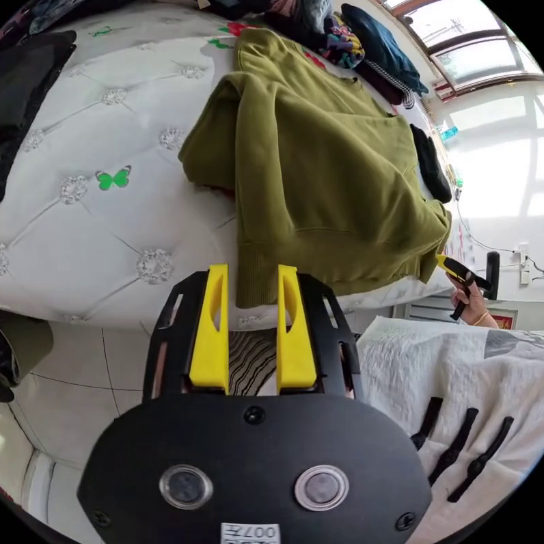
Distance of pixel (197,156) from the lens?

~13.6 centimetres

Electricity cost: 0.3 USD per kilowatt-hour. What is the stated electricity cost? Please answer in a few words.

0.3 USD per kilowatt-hour.

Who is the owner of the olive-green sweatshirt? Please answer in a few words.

Cannot be determined from the photo.

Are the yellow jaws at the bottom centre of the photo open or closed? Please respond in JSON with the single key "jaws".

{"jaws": "open"}

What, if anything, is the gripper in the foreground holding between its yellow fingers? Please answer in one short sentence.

The gripper is not holding anything.

